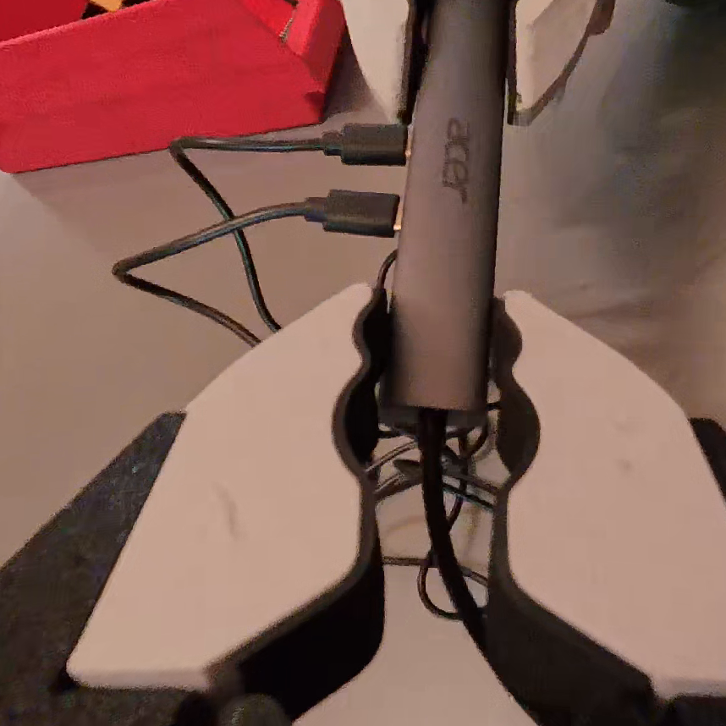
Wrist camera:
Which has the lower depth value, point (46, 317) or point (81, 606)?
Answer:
point (81, 606)
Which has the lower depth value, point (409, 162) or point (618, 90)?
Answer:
point (409, 162)
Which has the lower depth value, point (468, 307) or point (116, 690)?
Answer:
point (116, 690)
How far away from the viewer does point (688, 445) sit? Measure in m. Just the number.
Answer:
0.084
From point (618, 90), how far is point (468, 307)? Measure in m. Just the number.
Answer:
0.262
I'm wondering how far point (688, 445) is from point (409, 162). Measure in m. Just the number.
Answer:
0.094
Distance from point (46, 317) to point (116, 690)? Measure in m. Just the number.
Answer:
0.415
